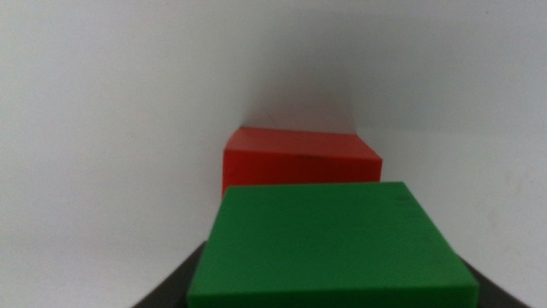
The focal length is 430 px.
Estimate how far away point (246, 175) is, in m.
0.14
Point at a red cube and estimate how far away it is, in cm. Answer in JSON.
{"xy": [303, 163], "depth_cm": 13.7}
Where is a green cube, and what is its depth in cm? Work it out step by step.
Pixel: (331, 257)
Edge pixels: (198, 262), (462, 262)
Size in pixels = 462 − 198 = 264 px
Actual size ≈ 5.6 cm
Distance = focal length × actual size / size in pixels = 430 × 5.6 / 264 = 9.1 cm
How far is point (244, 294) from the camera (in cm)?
7.7
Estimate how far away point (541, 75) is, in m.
0.18
